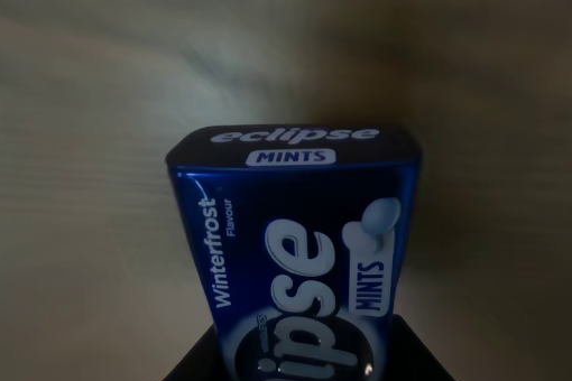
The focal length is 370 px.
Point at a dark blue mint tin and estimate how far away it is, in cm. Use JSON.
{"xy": [297, 269], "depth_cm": 6.2}
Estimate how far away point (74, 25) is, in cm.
11.4
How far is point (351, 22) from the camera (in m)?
0.113
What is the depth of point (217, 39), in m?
0.115
